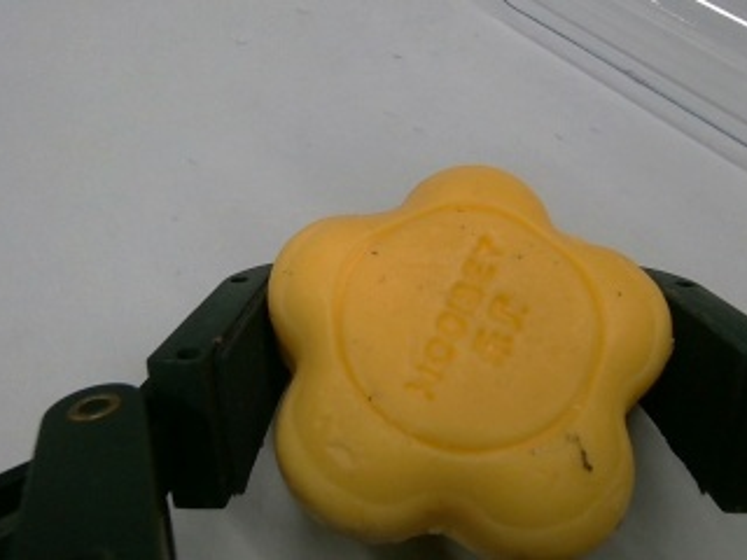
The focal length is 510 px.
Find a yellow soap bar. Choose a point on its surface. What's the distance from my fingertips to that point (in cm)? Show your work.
Where the fingertips would meet: at (449, 318), depth: about 11.2 cm
Yellow soap bar: at (475, 330), depth: about 7.1 cm
Forward = object depth - fingertip depth = 7.1 - 11.2 = -4.1 cm
Right of the fingertips: about 0.0 cm
Down from the fingertips: about -0.1 cm
Straight-line distance = sqrt(forward^2 + right^2 + down^2) = sqrt((-4.1)^2 + 0.0^2 + (-0.1)^2) = 4.1 cm
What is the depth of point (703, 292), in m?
0.08
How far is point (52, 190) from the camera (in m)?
0.12
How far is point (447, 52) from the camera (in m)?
0.15
